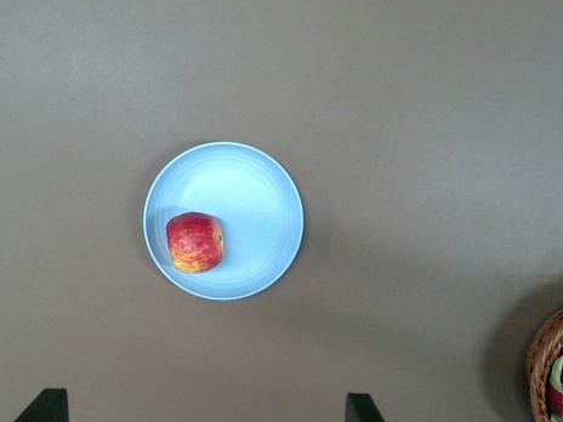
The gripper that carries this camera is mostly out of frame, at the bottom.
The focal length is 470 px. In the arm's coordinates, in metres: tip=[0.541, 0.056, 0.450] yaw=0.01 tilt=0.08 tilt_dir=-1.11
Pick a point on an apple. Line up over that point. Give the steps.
Apple: at (197, 244)
Going straight down, the gripper lands at: (216, 242)
Offset right in the image ≈ -0.022 m
Offset up in the image ≈ 0.000 m
Image right, in the arm's axes = (cos(yaw), sin(yaw)) = (cos(0.01), sin(0.01)) = (1.000, 0.010)
Image up, in the arm's axes = (-sin(yaw), cos(yaw)) = (-0.010, 1.000)
Move = offset right × image right + offset up × image up = -0.022 × (1.000, 0.010) + 0.000 × (-0.010, 1.000) = (-0.022, 0.000) m
New position = tip + move = (0.541, 0.056) + (-0.022, 0.000) = (0.519, 0.056) m
Length of the move = √((-0.022)² + 0.000²) = 0.022 m
Lined up to begin with (within 0.02 m)? 0.022 ≥ 0.02, so no
